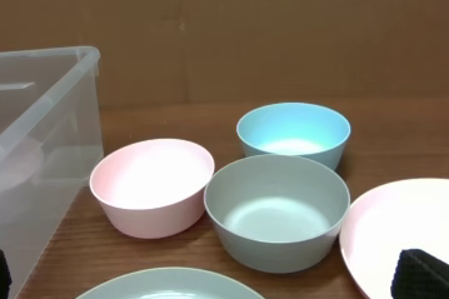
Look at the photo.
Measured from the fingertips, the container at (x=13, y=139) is 24 centimeters away.
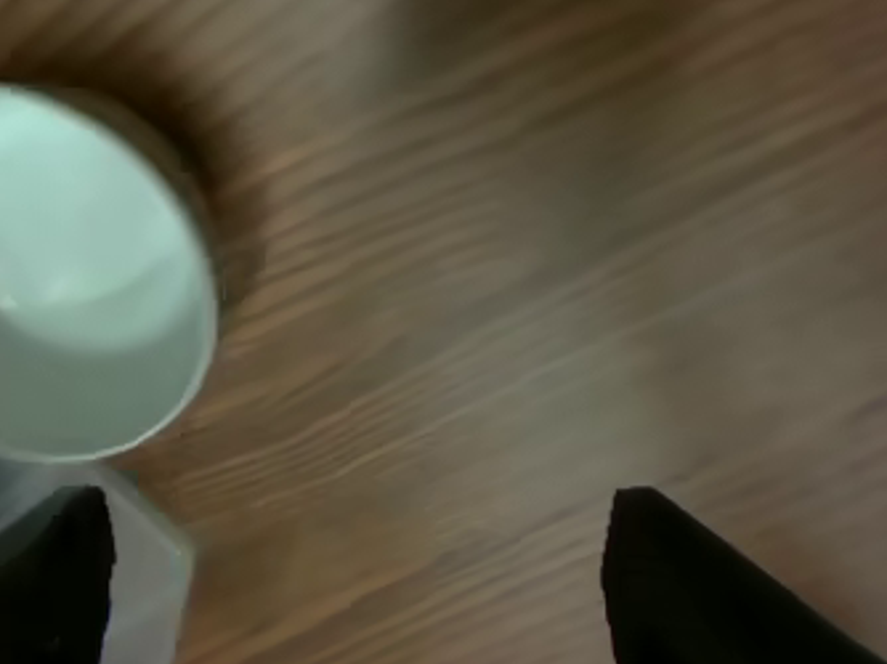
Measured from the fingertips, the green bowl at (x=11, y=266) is 23 centimeters away.
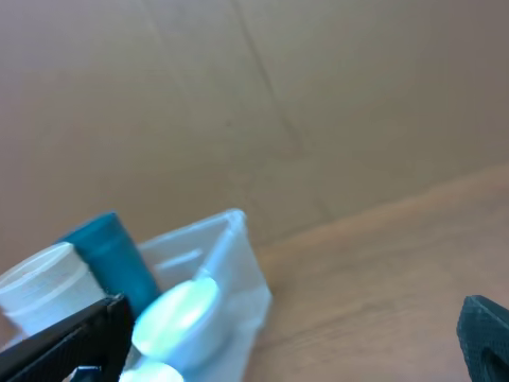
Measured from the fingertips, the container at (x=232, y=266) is 33 centimeters away.
